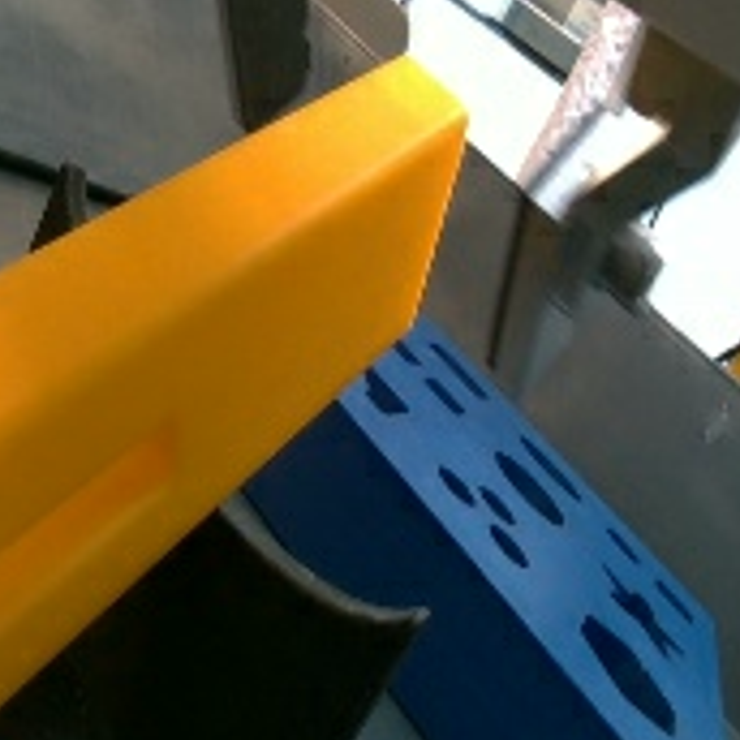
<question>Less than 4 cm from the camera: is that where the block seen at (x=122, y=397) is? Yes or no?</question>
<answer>No.</answer>
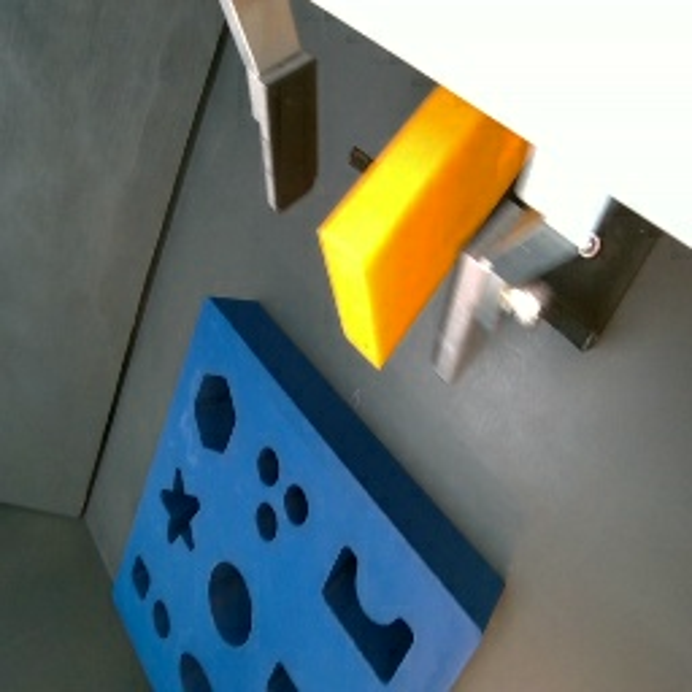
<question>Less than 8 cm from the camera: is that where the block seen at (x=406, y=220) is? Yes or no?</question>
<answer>No.</answer>
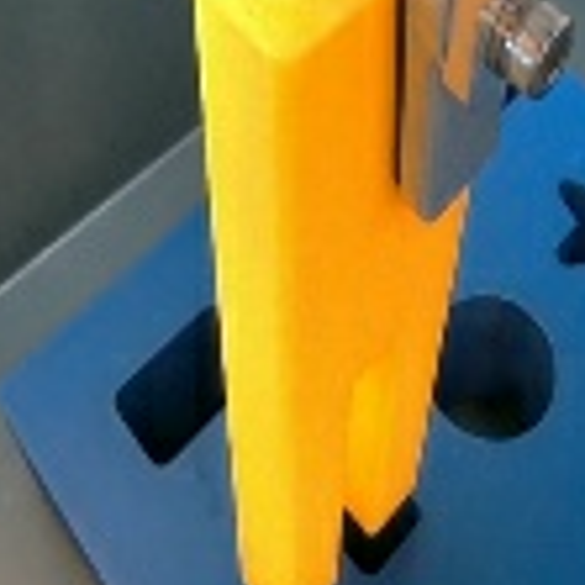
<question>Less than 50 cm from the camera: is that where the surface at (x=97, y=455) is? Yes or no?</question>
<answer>Yes.</answer>
